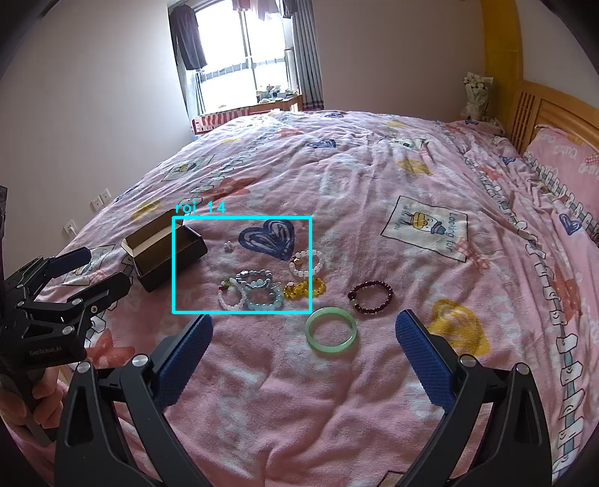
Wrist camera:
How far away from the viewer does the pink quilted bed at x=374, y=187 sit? 0.57 m
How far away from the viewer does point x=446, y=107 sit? 1.39 m
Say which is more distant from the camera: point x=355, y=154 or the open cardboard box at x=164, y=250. point x=355, y=154
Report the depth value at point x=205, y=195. 0.62 m
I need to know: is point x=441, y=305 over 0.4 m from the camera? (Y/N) N
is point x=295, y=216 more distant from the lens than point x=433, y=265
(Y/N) Y
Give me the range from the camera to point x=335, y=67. 1.52 m
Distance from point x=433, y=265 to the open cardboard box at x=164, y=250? 0.55 m
